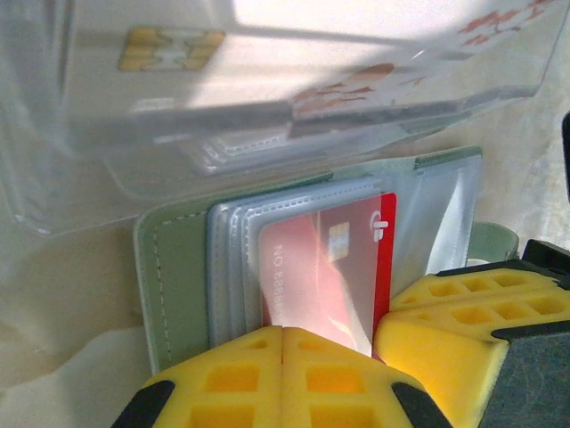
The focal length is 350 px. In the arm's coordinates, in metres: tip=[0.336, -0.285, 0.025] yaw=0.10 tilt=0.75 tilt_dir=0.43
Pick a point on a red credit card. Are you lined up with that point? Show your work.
Red credit card: pixel (325, 260)
Where the gripper would land if it went straight down: (254, 326)
Gap right in the picture ≈ 0.016 m
Gap up in the picture ≈ 0.019 m
Picture right, in the arm's axes = (cos(yaw), sin(yaw)) = (cos(0.10), sin(0.10)) = (0.995, 0.100)
Picture up, in the arm's axes = (-sin(yaw), cos(yaw)) = (-0.100, 0.995)
Move = gap right · picture right + gap up · picture up = 0.016 · (0.995, 0.100) + 0.019 · (-0.100, 0.995) = (0.014, 0.021) m
Goal = tip + move = (0.336, -0.285) + (0.014, 0.021) = (0.350, -0.264) m
Distance to move = √(0.014² + 0.021²) = 0.025 m
Lined up (within 0.02 m)? 0.025 ≥ 0.02, so no
